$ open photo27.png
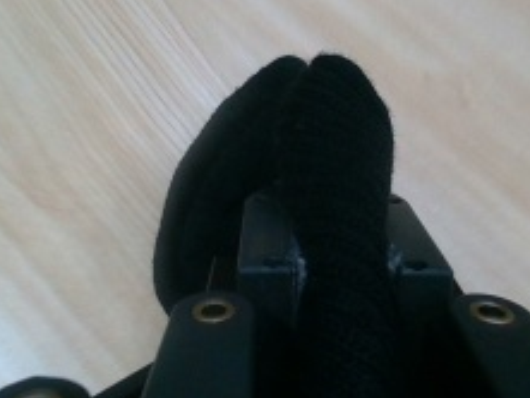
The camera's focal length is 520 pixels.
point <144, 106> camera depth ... 196 millimetres
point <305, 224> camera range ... 84 millimetres
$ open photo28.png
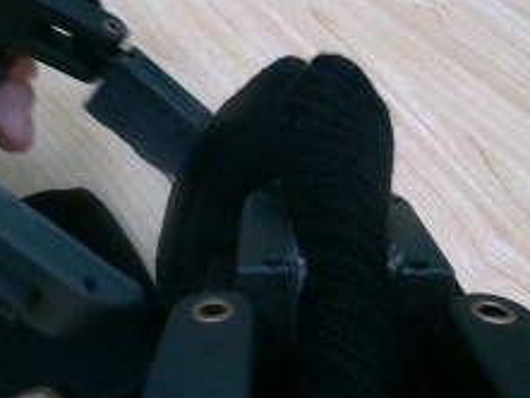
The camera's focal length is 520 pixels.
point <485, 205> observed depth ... 231 millimetres
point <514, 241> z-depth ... 222 millimetres
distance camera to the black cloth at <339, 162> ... 87 millimetres
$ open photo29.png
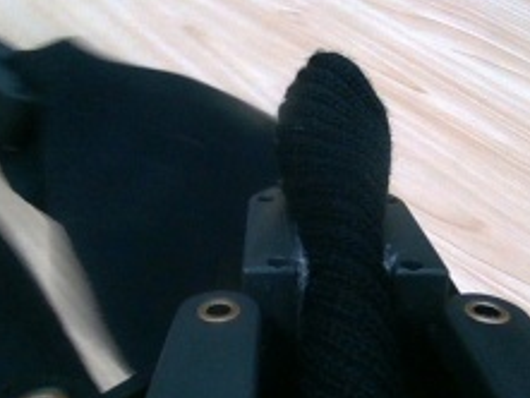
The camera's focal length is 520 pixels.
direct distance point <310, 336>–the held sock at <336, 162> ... 32 millimetres
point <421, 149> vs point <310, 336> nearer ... point <310, 336>
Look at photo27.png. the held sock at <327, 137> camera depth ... 89 millimetres
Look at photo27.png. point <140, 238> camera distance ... 173 millimetres
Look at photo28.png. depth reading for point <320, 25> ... 297 millimetres
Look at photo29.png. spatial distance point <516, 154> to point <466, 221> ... 57 millimetres
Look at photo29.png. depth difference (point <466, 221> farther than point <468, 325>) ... 172 millimetres
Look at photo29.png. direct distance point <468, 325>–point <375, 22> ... 302 millimetres
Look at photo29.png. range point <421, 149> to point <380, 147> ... 184 millimetres
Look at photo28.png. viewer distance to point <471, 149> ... 249 millimetres
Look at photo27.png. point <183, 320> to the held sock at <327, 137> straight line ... 39 millimetres
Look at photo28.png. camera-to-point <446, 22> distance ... 304 millimetres
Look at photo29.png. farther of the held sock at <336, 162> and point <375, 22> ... point <375, 22>
